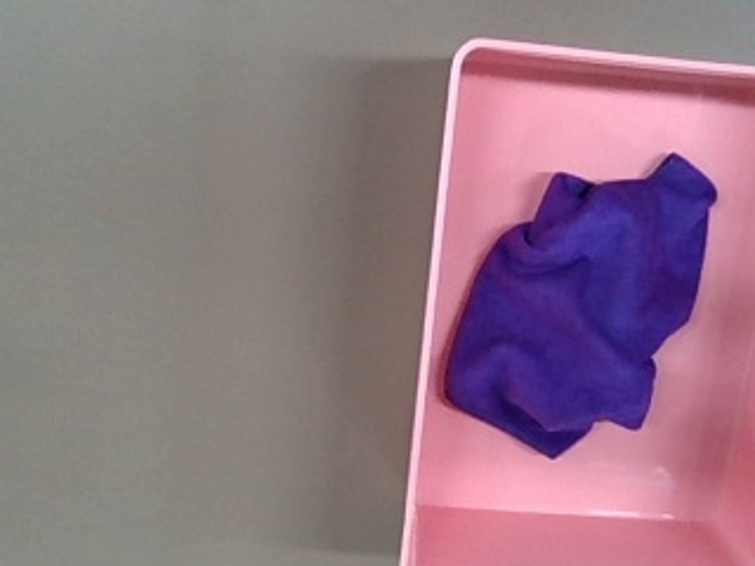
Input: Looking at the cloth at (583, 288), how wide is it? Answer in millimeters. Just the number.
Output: 125
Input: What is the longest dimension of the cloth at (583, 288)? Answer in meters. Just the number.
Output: 0.180
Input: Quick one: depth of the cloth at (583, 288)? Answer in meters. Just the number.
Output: 0.556
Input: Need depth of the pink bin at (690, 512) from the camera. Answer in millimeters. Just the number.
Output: 634
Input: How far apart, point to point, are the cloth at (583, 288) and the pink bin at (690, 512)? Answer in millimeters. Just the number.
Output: 197
